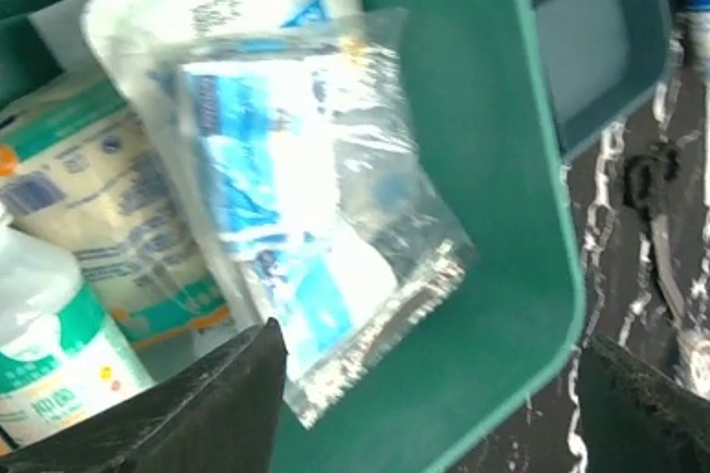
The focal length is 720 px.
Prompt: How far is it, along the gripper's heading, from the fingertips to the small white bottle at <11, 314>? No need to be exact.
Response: 32 mm

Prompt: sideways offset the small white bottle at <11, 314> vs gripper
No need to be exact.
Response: left 116 mm

